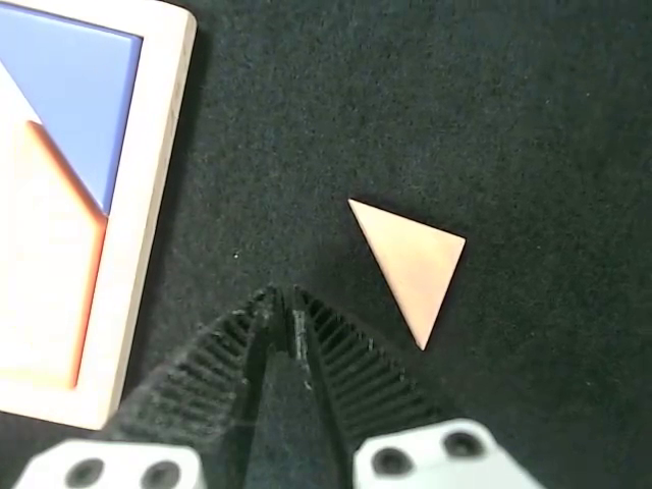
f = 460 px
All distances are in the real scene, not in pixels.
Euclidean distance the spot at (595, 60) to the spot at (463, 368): 3.9 inches
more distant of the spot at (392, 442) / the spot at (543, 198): the spot at (543, 198)
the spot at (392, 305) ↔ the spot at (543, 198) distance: 2.2 inches
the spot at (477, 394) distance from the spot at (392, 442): 2.9 inches
